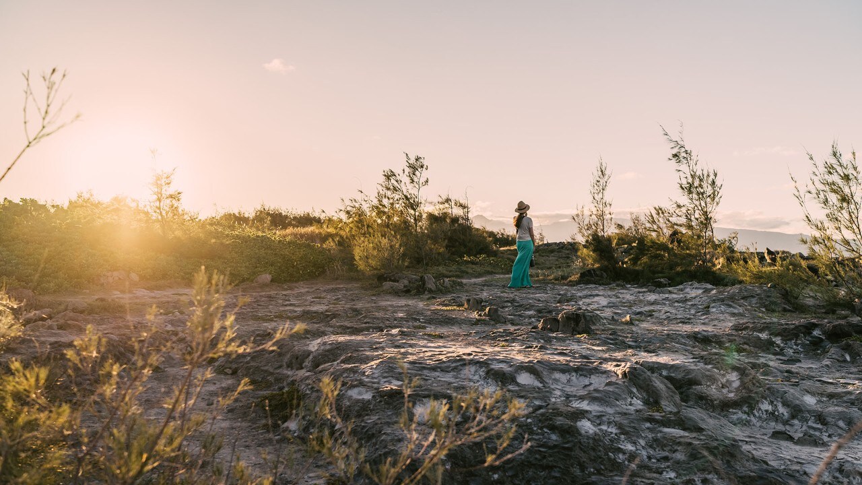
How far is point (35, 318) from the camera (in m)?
6.188
